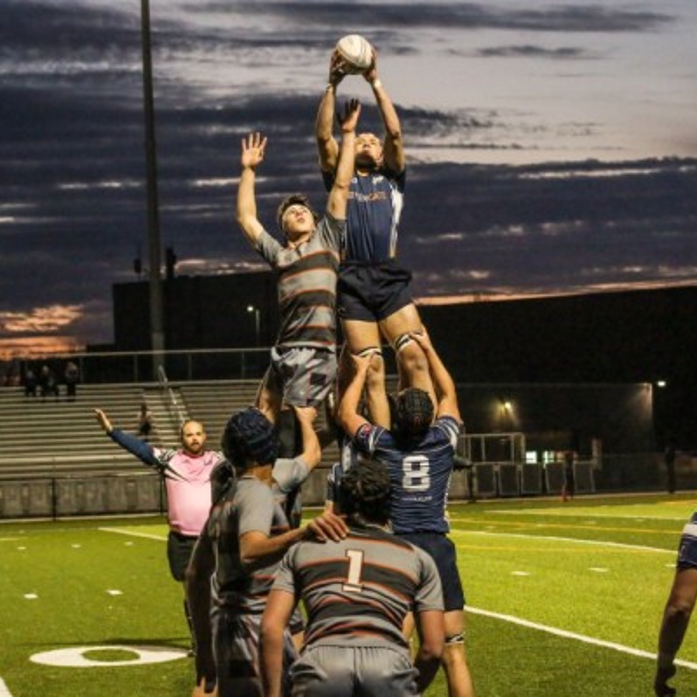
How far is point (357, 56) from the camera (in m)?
10.46
